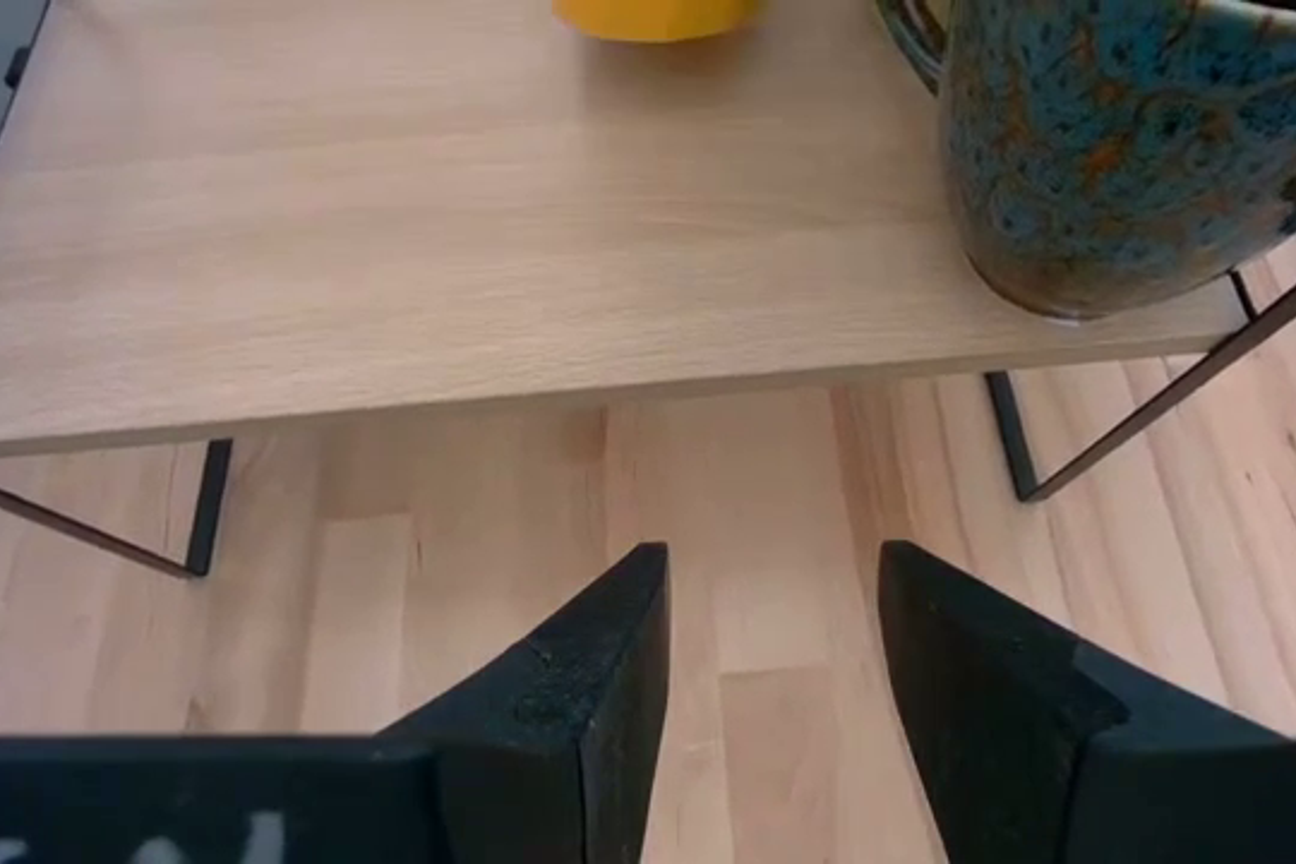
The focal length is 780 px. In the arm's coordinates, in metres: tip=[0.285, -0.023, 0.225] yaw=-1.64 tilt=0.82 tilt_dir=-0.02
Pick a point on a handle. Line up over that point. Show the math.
Handle: pixel (920, 56)
Where the gripper would land: (765, 735)
Error right in the image ≈ 0.055 m
Error up in the image ≈ 0.199 m
Image right, in the arm's axes = (cos(yaw), sin(yaw)) = (cos(-1.64), sin(-1.64)) = (-0.069, -0.998)
Image up, in the arm's axes = (-sin(yaw), cos(yaw)) = (0.998, -0.069)
Move = error right · image right + error up · image up = 0.055 · (-0.069, -0.998) + 0.199 · (0.998, -0.069) = (0.195, -0.069) m
New position = tip + move = (0.285, -0.023) + (0.195, -0.069) = (0.480, -0.092) m
Distance to move = √(0.195² + (-0.069)²) = 0.207 m
Lined up before moving (within 0.02 m)? 0.207 ≥ 0.02, so no
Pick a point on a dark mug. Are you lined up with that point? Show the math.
Dark mug: pixel (1165, 123)
Where the gripper would land: (765, 735)
Error right in the image ≈ 0.073 m
Error up in the image ≈ 0.084 m
Image right, in the arm's axes = (cos(yaw), sin(yaw)) = (cos(-1.64), sin(-1.64)) = (-0.069, -0.998)
Image up, in the arm's axes = (-sin(yaw), cos(yaw)) = (0.998, -0.069)
Move = error right · image right + error up · image up = 0.073 · (-0.069, -0.998) + 0.084 · (0.998, -0.069) = (0.079, -0.079) m
New position = tip + move = (0.285, -0.023) + (0.079, -0.079) = (0.364, -0.102) m
Distance to move = √(0.079² + (-0.079)²) = 0.112 m
Lined up (within 0.02 m)? 0.112 ≥ 0.02, so no
